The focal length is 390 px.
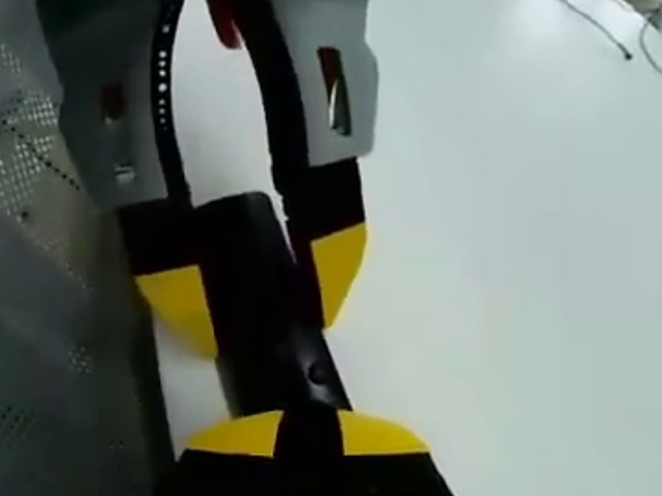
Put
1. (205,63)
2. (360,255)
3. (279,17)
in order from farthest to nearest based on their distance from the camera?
(205,63), (360,255), (279,17)

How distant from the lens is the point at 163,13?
0.08m

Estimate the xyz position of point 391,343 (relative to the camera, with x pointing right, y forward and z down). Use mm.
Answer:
(26, 163, 41)

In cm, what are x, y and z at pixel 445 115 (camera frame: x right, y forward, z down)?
(7.8, 24.2, -8.7)

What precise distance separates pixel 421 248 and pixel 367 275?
3.2 centimetres

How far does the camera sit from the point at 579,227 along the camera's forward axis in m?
0.21

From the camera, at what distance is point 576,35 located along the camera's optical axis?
15.44 inches

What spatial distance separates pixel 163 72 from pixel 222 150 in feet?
0.35

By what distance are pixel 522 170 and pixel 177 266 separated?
21.5cm

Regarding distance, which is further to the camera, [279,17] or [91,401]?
[91,401]

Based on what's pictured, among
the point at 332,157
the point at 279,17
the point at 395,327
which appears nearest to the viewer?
the point at 279,17

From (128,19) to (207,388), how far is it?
131mm

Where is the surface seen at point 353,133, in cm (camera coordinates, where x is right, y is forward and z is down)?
(0.7, 11.7, -3.5)

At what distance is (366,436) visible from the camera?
9.1 centimetres

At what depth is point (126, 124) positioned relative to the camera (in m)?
0.09

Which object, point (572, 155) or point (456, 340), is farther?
point (572, 155)

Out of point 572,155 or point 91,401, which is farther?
point 572,155

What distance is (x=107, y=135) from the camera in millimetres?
89

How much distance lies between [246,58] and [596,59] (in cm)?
43.2

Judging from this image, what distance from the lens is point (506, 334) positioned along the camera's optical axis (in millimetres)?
173

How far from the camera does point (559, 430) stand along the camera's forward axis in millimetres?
152

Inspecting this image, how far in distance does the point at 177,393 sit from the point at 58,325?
0.06 m

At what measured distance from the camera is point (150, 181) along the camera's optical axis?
0.10 metres
